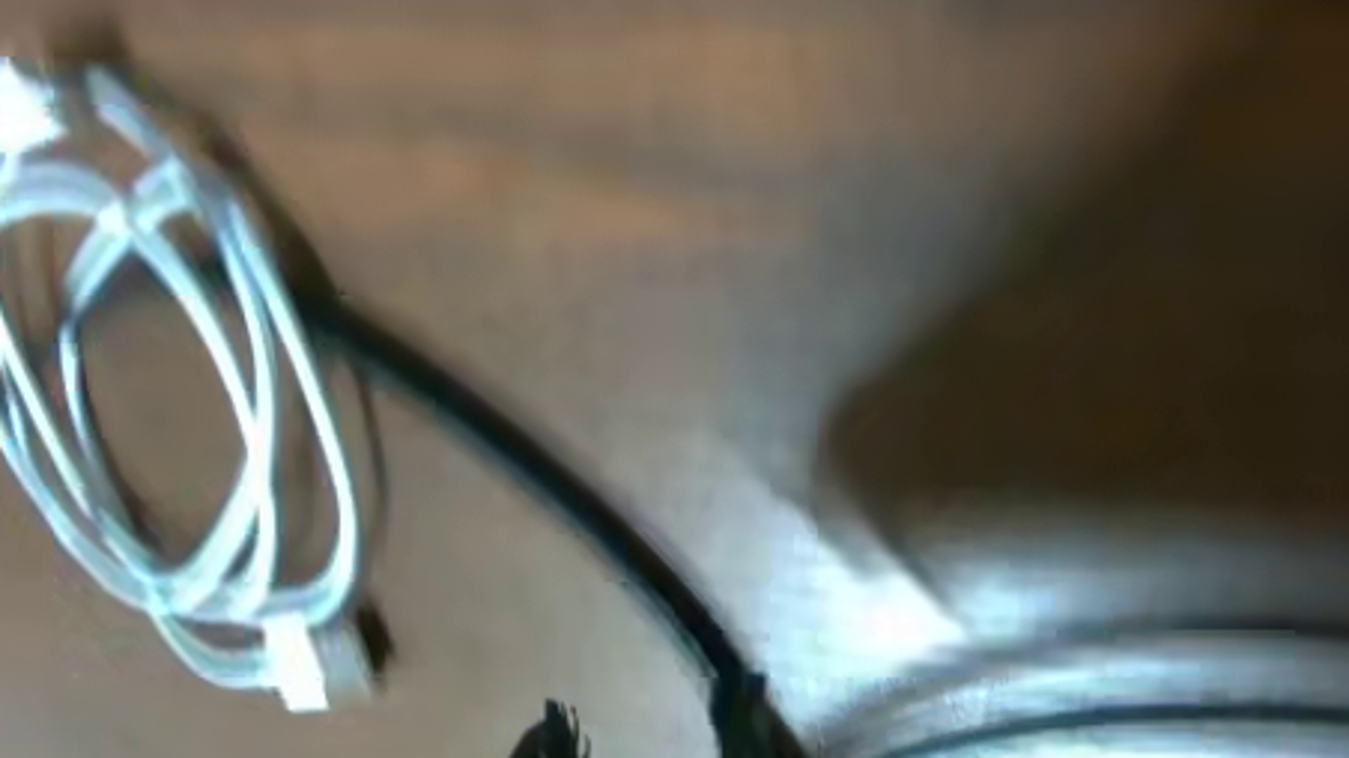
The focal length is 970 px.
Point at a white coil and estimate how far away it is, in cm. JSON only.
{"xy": [19, 177], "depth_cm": 18.2}
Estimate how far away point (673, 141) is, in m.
0.112
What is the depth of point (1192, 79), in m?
0.084
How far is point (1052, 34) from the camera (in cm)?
8.9
